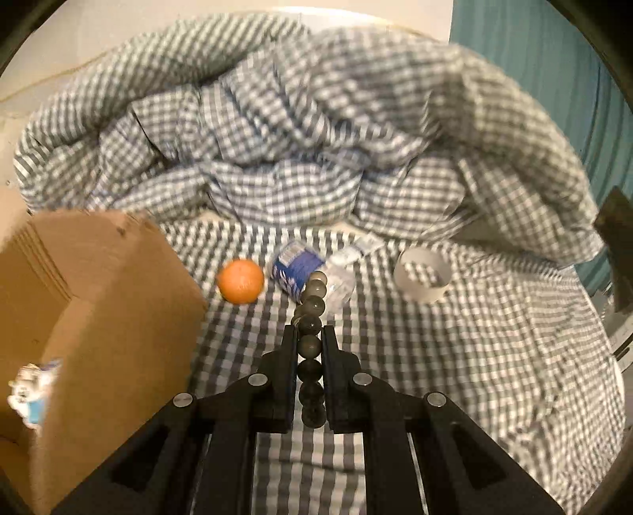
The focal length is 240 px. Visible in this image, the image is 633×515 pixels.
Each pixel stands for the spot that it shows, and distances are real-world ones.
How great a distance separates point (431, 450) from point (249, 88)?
0.408m

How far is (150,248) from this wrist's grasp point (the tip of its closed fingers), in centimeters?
12.5

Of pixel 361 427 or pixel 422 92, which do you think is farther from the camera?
pixel 422 92

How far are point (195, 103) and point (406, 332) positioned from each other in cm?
46.7

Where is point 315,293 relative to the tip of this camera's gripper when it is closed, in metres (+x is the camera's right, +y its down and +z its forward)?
(0.005, -0.021, 0.018)

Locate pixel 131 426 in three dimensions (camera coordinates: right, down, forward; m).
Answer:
(-0.110, 0.097, 0.098)

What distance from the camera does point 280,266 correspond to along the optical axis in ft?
0.900

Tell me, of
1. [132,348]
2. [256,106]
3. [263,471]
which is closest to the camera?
[132,348]

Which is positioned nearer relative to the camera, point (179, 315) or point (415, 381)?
point (179, 315)

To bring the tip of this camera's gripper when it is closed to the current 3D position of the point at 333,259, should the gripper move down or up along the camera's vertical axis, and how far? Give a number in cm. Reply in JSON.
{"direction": "up", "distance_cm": 5.0}

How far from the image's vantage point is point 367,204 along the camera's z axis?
1.264 feet

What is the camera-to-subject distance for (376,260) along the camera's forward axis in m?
0.351

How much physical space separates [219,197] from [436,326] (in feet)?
1.242

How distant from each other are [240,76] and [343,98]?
0.169 metres

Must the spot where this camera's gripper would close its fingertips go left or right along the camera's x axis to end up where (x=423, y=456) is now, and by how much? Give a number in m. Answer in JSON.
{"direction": "right", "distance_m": 0.035}

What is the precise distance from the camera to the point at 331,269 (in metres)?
0.258

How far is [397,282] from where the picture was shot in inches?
12.66

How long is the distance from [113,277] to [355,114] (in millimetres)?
330

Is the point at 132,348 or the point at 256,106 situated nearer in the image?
the point at 132,348

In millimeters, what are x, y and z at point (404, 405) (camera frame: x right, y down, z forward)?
(32, 45, 68)

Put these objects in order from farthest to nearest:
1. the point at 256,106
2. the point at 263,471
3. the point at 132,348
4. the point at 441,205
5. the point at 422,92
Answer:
the point at 441,205, the point at 256,106, the point at 422,92, the point at 263,471, the point at 132,348

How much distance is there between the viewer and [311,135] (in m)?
0.297

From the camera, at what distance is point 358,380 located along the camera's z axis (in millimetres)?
76

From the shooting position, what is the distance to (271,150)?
337 mm

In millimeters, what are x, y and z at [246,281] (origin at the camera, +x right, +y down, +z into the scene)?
(-70, 12, 271)

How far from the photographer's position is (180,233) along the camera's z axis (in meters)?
0.354

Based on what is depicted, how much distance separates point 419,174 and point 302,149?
0.188 m
